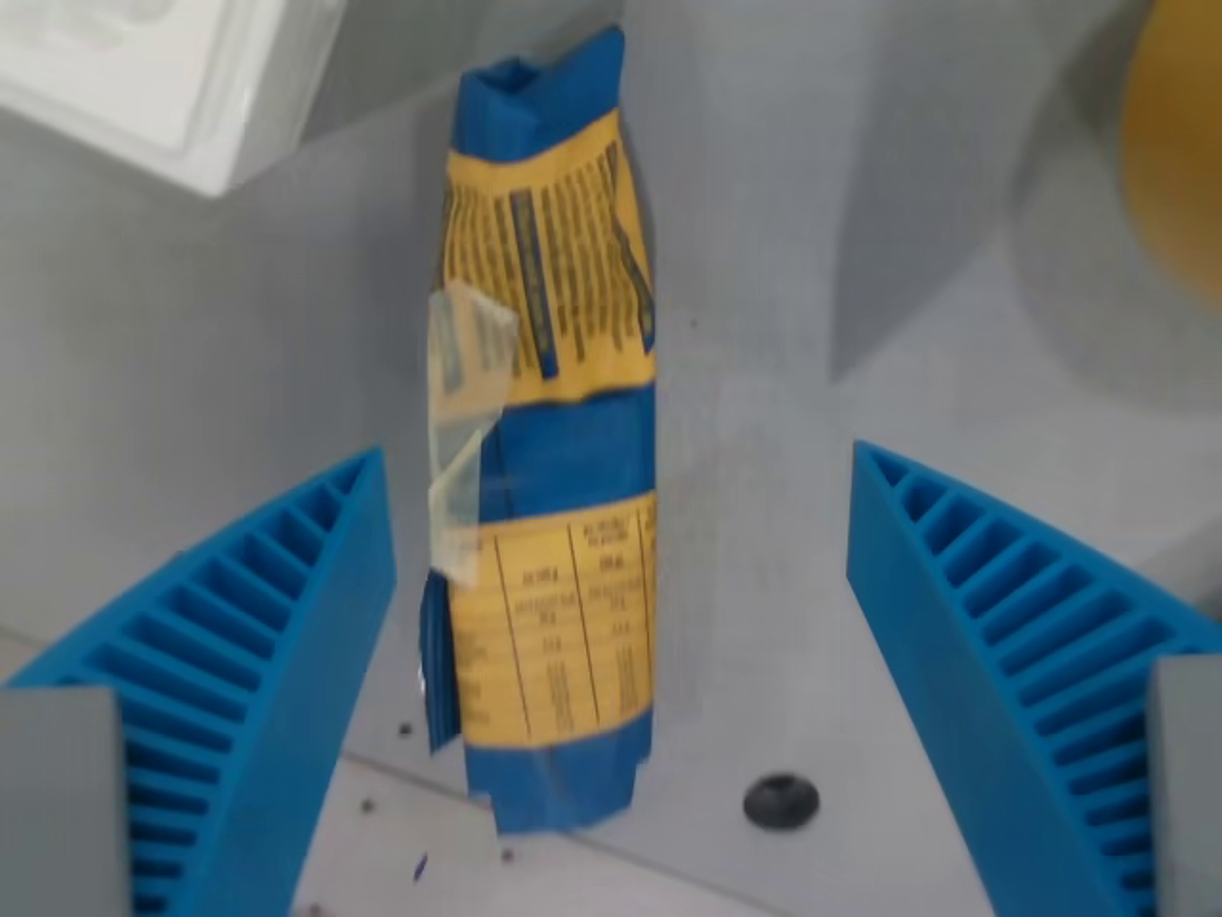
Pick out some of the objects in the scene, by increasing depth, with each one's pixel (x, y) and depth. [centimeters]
- white plastic container: [205, 96], 15.7 cm
- yellow round object: [1173, 113], 19.2 cm
- blue and yellow wrapper: [543, 663], 22.1 cm

